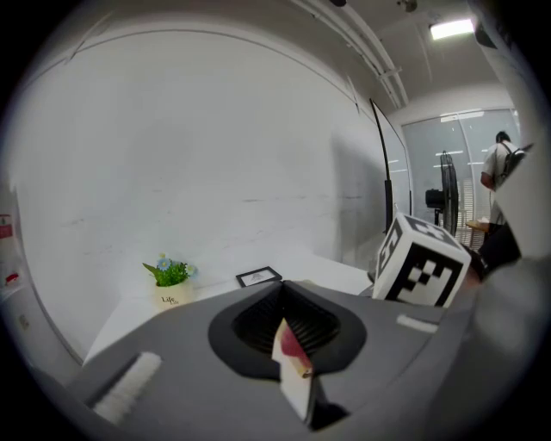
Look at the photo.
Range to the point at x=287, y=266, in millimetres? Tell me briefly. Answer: I'd say 565 mm.
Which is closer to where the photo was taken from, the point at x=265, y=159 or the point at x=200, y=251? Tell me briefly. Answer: That's the point at x=200, y=251.
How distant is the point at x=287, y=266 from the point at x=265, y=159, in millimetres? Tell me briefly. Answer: I'd say 480 mm.
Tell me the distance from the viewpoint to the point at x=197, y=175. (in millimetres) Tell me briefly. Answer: Looks like 397 mm.
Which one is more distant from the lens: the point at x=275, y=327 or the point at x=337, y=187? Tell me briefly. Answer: The point at x=337, y=187 is farther.
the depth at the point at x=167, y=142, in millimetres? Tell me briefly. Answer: Around 330 mm.
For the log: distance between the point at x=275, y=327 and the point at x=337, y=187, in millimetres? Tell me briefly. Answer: roughly 857 mm
